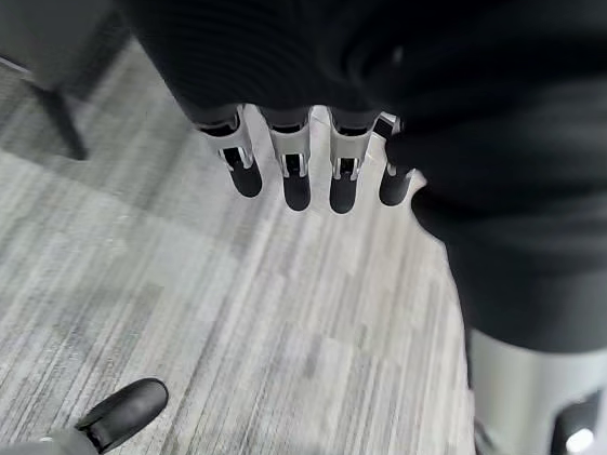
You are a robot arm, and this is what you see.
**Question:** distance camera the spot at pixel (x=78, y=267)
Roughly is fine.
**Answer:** 0.55 m.

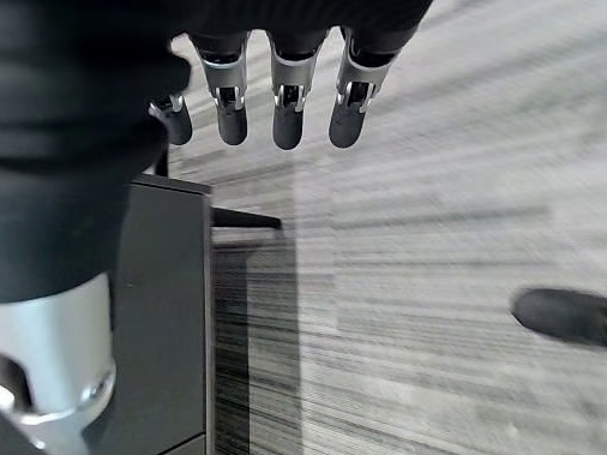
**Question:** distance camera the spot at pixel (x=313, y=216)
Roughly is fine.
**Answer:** 0.75 m.

